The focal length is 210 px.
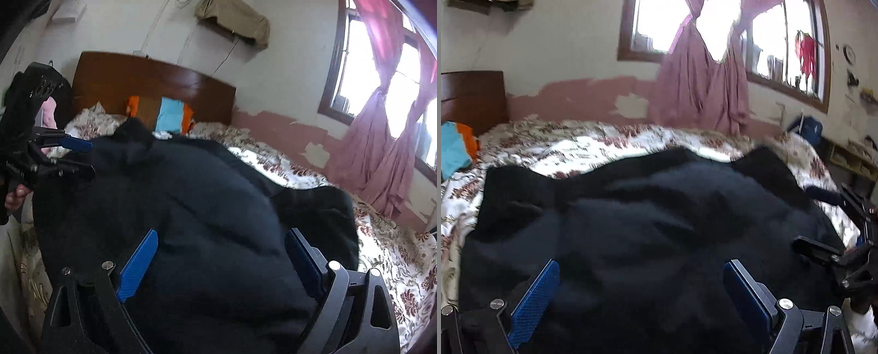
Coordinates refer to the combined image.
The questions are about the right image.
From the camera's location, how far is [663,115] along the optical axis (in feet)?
4.374

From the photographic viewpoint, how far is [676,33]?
1148 millimetres

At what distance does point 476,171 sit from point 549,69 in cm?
97.4

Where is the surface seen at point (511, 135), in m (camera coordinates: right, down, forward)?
(-0.891, -0.288, 1.004)

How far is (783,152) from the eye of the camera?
3.781ft

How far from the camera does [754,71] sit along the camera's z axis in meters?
1.277

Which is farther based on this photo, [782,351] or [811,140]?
[811,140]

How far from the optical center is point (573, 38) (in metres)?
1.115

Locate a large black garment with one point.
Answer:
(644, 231)

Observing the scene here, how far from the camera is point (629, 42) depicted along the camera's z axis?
1.176 m

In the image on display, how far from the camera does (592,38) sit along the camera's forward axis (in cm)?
113.4

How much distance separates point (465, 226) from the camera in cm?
19.2

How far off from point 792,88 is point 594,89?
5.006 feet

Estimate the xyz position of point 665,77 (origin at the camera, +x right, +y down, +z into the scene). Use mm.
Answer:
(53, -663, 1246)

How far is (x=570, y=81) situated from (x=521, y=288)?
149.0 centimetres

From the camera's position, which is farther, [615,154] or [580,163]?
[615,154]

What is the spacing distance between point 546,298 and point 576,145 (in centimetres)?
61.2

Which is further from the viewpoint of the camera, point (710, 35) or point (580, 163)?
point (710, 35)
